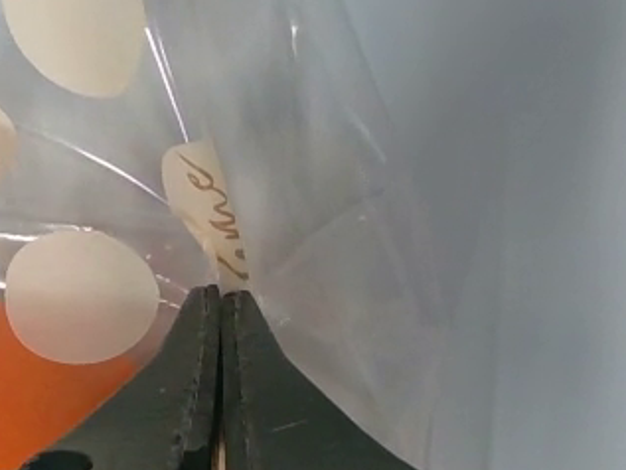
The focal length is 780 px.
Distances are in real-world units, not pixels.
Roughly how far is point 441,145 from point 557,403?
62mm

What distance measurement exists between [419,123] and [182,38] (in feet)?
0.18

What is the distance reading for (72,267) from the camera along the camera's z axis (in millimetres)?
167

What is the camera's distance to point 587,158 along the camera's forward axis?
16.5cm

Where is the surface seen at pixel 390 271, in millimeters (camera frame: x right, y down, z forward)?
(16, 7, 173)

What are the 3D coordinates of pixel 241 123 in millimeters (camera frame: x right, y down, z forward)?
(-16, -25, 172)

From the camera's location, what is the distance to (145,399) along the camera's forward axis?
93 mm

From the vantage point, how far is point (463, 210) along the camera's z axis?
17.3 centimetres

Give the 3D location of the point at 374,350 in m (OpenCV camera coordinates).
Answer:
(0.013, 0.025, 0.173)

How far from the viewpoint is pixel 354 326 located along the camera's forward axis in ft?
0.56

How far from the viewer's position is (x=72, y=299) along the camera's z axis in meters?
0.16

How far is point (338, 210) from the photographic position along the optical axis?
0.17 m

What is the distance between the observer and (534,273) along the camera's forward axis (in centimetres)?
17.0

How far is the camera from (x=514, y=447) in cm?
17.5

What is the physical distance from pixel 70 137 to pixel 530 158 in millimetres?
101

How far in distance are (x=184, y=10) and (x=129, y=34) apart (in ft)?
0.04

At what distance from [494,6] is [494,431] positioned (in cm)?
9.1

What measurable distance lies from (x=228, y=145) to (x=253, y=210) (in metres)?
0.02
